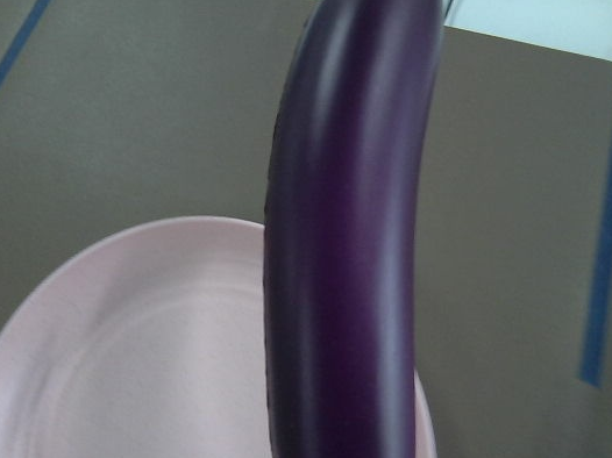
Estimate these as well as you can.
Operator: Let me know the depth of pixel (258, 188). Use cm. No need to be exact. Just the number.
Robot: 33
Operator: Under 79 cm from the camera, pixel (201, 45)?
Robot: yes
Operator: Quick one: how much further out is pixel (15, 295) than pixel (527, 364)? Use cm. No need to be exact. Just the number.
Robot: 5
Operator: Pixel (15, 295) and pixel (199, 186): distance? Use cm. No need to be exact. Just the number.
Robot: 13
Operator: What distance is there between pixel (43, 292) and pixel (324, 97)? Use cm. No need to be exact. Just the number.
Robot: 25
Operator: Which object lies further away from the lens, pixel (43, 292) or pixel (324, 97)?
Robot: pixel (43, 292)
